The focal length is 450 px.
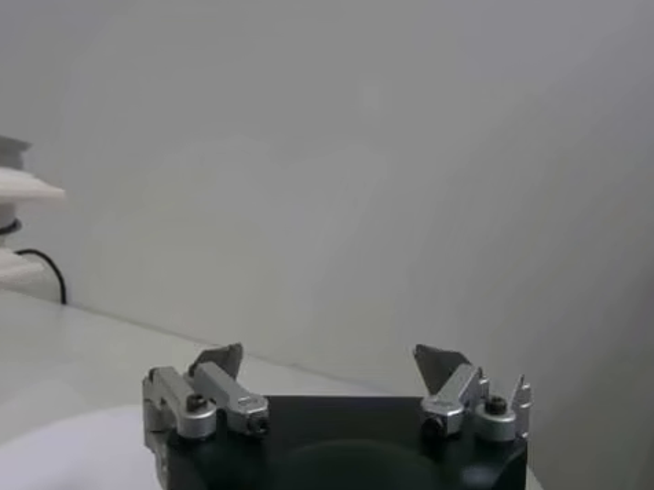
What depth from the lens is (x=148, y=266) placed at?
631mm

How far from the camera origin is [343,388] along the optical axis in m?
0.579

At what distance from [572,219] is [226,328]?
1.541 ft

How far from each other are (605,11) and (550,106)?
0.402ft

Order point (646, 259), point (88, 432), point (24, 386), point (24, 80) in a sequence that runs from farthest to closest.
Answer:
point (24, 80) > point (646, 259) > point (24, 386) > point (88, 432)

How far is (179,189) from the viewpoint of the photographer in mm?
617

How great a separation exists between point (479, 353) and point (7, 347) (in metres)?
0.557

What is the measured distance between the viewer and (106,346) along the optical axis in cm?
53.2

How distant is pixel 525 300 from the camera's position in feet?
1.901

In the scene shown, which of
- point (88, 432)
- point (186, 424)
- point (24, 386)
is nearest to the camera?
point (186, 424)

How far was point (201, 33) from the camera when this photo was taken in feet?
1.960

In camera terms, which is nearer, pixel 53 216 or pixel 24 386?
pixel 24 386

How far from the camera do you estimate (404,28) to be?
0.568m

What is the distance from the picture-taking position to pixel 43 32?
0.623m

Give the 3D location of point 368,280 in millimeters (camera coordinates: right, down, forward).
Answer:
(54, 46, 598)

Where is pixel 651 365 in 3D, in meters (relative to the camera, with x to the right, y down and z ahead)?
(0.402, 0.149, 0.570)

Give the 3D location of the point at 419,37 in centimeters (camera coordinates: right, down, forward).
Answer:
(11.4, -25.8, 56.7)

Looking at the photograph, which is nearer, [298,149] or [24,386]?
[24,386]

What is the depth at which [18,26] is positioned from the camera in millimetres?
627

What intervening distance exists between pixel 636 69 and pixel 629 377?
37.5cm

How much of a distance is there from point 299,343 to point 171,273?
8.08 inches

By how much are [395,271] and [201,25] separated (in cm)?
41.8

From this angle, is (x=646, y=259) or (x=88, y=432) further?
(x=646, y=259)
